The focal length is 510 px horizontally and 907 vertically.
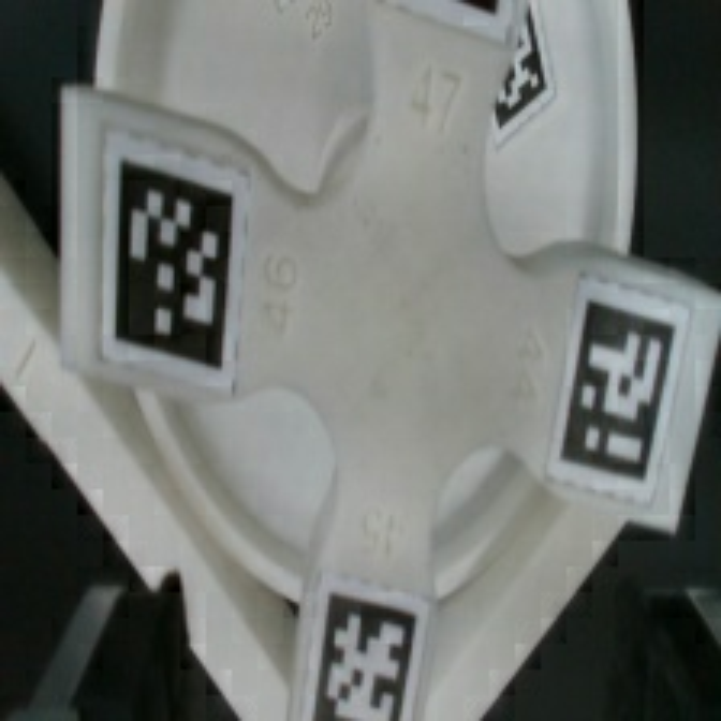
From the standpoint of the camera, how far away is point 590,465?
4.28 inches

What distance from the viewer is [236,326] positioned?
0.322 feet

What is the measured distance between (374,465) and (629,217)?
0.477 feet

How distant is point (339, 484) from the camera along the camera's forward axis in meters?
0.10

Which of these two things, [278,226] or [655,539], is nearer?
[278,226]

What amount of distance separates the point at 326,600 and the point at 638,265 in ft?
0.25

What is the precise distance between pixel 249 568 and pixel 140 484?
0.05 meters

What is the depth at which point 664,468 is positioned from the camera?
0.362 feet

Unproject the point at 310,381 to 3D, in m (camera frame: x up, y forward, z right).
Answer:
(-0.003, 0.101, -0.011)

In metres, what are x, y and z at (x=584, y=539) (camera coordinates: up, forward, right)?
(-0.042, 0.205, 0.088)

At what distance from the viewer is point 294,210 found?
0.10 metres

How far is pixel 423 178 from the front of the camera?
0.10 m

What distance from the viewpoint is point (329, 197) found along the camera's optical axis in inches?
3.75

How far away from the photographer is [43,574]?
22.6 centimetres

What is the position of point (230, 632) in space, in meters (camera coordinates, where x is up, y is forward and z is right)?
(-0.064, 0.207, -0.055)

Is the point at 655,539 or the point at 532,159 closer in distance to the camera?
the point at 532,159

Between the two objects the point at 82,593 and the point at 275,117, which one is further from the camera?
the point at 82,593

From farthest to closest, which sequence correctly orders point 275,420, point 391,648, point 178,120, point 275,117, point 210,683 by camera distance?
point 210,683 → point 275,420 → point 275,117 → point 391,648 → point 178,120

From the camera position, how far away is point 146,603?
7.4 cm

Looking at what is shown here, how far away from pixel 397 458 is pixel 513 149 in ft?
0.42

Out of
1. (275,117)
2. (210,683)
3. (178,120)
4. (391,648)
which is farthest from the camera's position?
(210,683)
